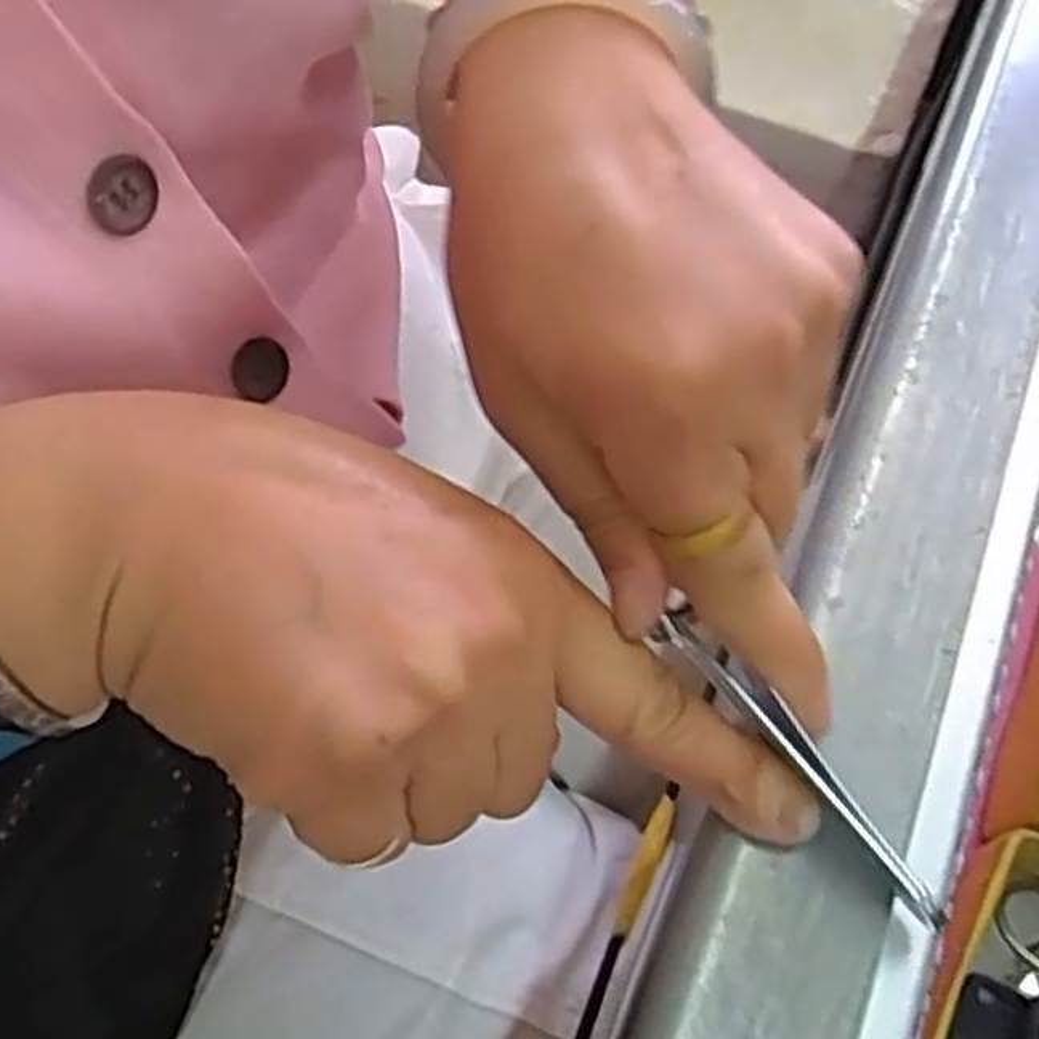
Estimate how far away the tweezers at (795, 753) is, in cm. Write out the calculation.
Edge pixels: (661, 618), (948, 922)
Actual span parallel to the image plane: about 7.9 cm
Span in pixels = sqrt((948 - 661)^2 + (922 - 618)^2) = 418 px
Focal length: about 1120 px
Distance from the camera = focal length * actual span / span in pixels = 1120 * 7.9 / 418 = 21.2 cm
